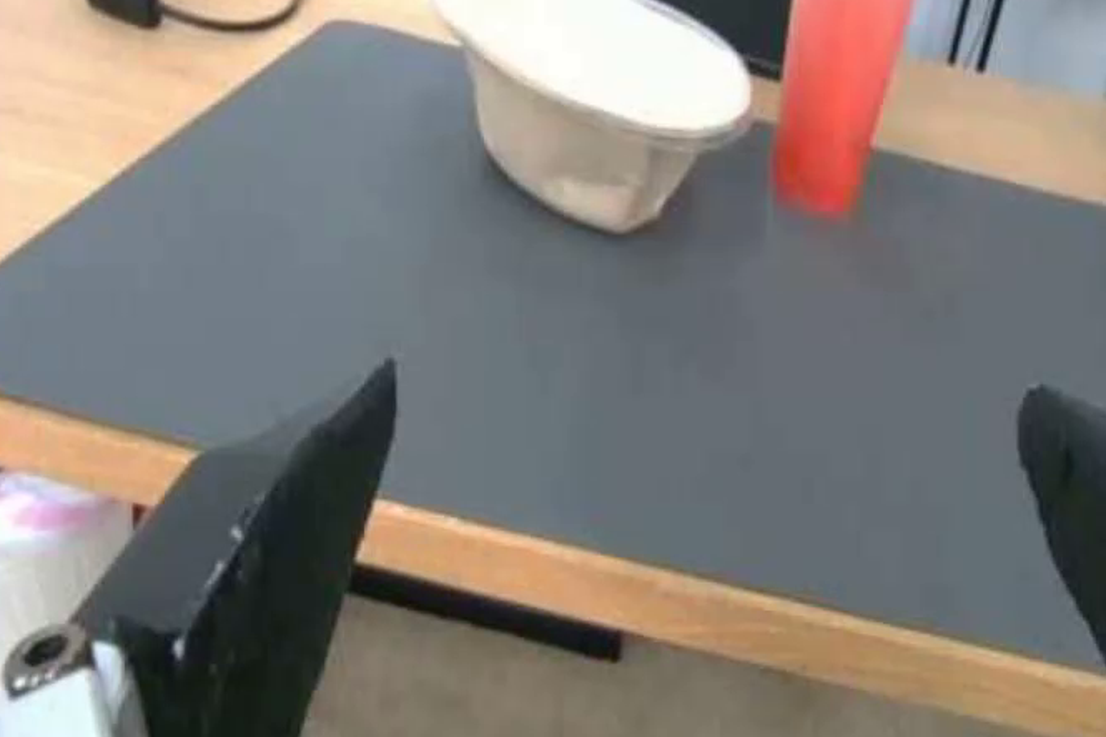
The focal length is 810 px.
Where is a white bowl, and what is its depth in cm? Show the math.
Position in the image: (574, 138)
Edges: (448, 26), (700, 152)
Size in pixels = √((700 − 448)² + (152 − 26)²) = 282 px
Actual size ≈ 13.0 cm
Distance from the camera = focal length × actual size ÷ size in pixels = 810 × 13.0 ÷ 282 = 37.3 cm
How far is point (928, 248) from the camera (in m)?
0.487
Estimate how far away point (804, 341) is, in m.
0.393
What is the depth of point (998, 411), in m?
0.380
